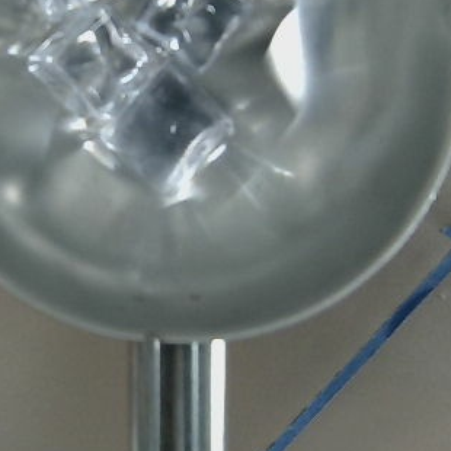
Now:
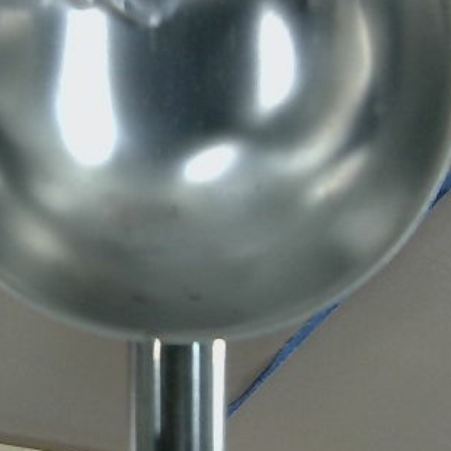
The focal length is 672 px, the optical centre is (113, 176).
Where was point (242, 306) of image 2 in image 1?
on the gripper
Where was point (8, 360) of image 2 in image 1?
out of view
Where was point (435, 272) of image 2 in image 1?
[425, 378]
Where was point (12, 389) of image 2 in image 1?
out of view
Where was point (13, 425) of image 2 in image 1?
out of view
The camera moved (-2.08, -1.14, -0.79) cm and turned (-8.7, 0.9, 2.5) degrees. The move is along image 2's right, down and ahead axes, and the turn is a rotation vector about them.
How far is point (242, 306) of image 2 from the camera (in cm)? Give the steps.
Match in image 1: it moves with the camera, so can't triangulate
Depth by eye: about 13.0 cm
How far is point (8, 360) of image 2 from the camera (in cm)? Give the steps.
Match in image 1: out of view, so can't triangulate
Depth by eye: about 44.2 cm
